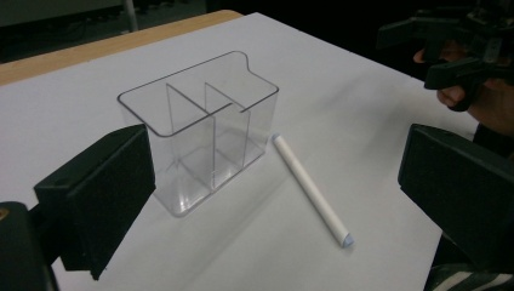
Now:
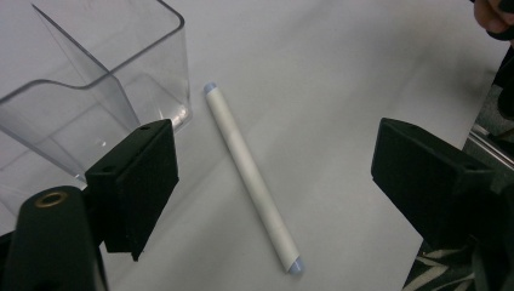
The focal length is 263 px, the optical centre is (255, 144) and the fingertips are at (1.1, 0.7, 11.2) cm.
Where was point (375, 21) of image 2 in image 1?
[378, 101]
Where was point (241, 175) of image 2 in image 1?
[302, 185]
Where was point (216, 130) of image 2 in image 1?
[282, 160]
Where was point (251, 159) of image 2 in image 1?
[308, 175]
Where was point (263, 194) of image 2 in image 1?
[319, 195]
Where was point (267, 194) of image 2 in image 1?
[321, 195]
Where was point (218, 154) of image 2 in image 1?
[284, 175]
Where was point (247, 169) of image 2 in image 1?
[307, 180]
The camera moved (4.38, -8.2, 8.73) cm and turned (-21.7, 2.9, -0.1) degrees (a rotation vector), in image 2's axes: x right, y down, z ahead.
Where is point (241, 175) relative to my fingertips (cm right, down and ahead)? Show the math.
Match in image 1: (302, 185)
Lens distortion: small
Without the rotation = (302, 185) rotated by (21.7, -2.9, 0.1) degrees = (289, 84)
Parallax in y = 84 − 175 = -91 px
Pixels from centre = 84 − 144 = -60 px
Depth = (focal length × move down − pixels from centre × move ahead) ÷ parallax = (263 × (-8.2) − (-60) × 8.73) ÷ (-91) = (-2156.6 − (-523.8)) ÷ (-91) = -1632.8 ÷ (-91) = 17.9 cm
Right of the camera = (x − centre x) × depth ÷ focal length = (241 − 255) × 17.9 ÷ 263 = -1.0 cm
Down from the camera = (y − centre y) × depth ÷ focal length = (175 − 144) × 17.9 ÷ 263 = 2.1 cm
Offset = (right, down, depth) − fingertips = (-1.0, 2.1, 17.9) − (1.1, 0.7, 11.2) = (-2.1, 1.4, 6.7) cm
Would closing now pinch that exact spot? no
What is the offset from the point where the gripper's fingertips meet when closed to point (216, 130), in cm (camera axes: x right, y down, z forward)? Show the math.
Match in image 1: (282, 160)
Lens distortion: small
Without the rotation = (282, 160) rotated by (21.7, -2.9, 0.1) degrees = (270, 58)
Parallax in y = 58 − 130 = -72 px
Pixels from centre = 58 − 144 = -86 px
Depth = (focal length × move down − pixels from centre × move ahead) ÷ parallax = (263 × (-8.2) − (-86) × 8.73) ÷ (-72) = (-2156.6 − (-750.78)) ÷ (-72) = -1405.82 ÷ (-72) = 19.5 cm
Right of the camera = (x − centre x) × depth ÷ focal length = (216 − 255) × 19.5 ÷ 263 = -2.9 cm
Down from the camera = (y − centre y) × depth ÷ focal length = (130 − 144) × 19.5 ÷ 263 = -1.0 cm
Offset = (right, down, depth) − fingertips = (-2.9, -1.0, 19.5) − (1.1, 0.7, 11.2) = (-4.0, -1.7, 8.3) cm
Would closing now pinch that exact spot? no
